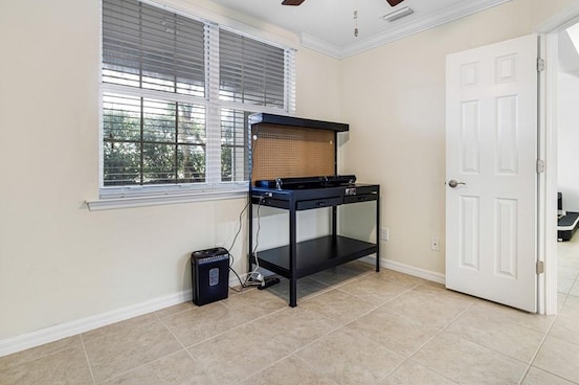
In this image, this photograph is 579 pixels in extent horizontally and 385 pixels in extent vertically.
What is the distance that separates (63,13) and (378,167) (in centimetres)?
293

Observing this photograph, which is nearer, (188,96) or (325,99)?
(188,96)

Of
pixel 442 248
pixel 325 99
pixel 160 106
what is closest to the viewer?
pixel 160 106

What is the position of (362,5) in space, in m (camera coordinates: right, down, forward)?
(0.63, -1.62, 2.61)

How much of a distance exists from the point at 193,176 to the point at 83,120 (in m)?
0.86

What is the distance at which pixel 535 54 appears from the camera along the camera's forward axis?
220cm

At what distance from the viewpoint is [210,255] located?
244 centimetres

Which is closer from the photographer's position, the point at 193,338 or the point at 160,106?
the point at 193,338

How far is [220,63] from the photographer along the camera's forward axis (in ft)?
8.73

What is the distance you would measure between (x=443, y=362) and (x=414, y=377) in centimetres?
24

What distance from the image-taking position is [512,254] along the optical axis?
7.74 feet

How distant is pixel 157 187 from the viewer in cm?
237

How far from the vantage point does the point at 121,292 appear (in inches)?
85.9

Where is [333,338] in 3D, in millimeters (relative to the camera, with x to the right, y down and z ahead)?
(280, 932, 1955)

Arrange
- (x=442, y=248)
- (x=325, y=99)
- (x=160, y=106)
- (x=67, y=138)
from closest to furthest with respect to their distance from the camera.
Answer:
(x=67, y=138) → (x=160, y=106) → (x=442, y=248) → (x=325, y=99)

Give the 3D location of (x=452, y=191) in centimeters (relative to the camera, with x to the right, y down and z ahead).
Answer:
(142, -1, 265)

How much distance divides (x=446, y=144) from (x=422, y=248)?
1030 millimetres

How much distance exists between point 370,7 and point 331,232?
2.35 meters

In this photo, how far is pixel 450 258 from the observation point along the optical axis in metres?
2.68

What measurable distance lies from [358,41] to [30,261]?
350cm

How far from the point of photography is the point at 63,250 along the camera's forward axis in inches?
76.7

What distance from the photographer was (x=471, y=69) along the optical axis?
2487 millimetres

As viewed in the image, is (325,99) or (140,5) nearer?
(140,5)
